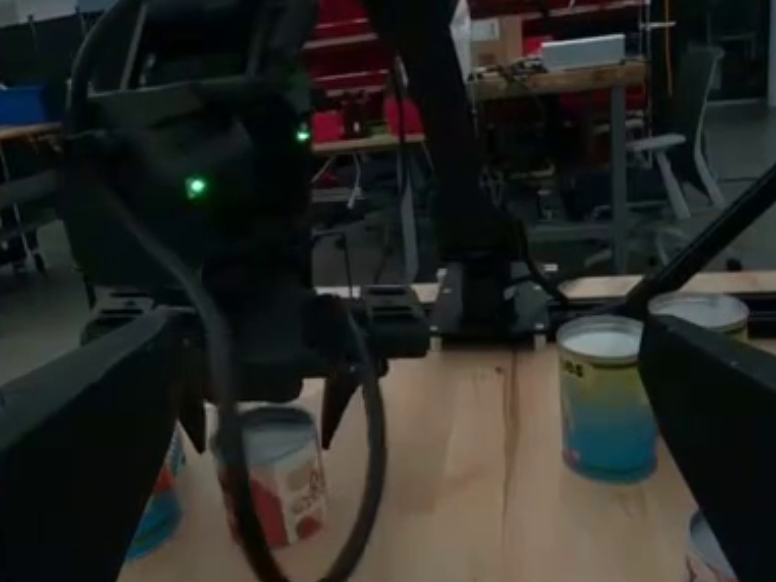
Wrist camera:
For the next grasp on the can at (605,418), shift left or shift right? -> right
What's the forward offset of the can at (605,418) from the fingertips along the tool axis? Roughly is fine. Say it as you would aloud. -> twenty-eight centimetres
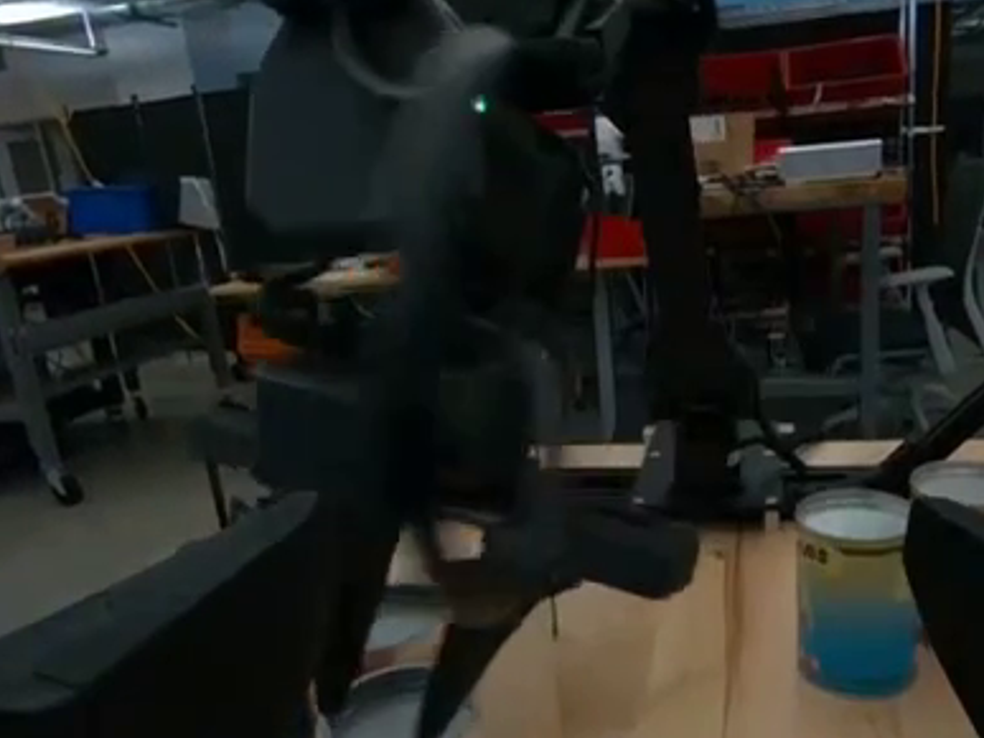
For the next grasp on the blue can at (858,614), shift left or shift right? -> right
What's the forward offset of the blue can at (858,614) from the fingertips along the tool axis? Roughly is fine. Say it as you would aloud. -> twenty-eight centimetres
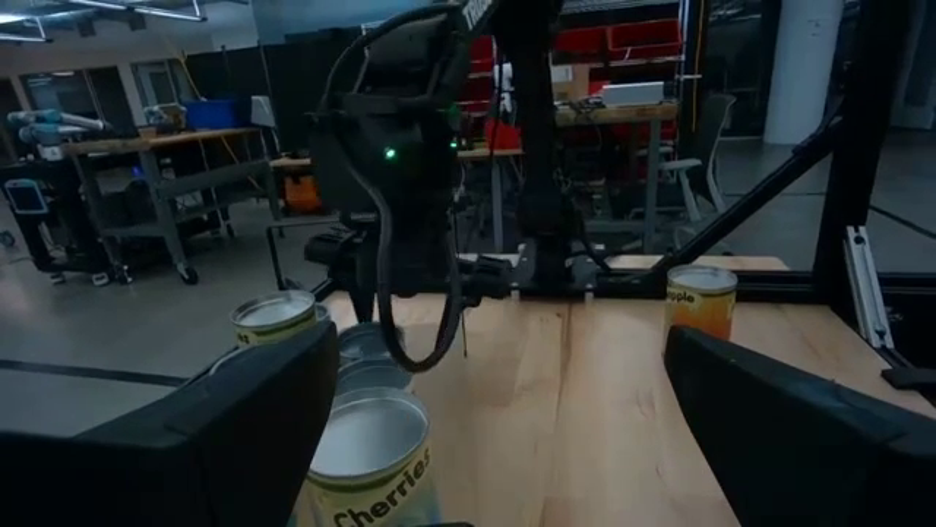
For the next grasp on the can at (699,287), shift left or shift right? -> right
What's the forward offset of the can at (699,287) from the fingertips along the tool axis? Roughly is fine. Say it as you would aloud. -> thirty-four centimetres
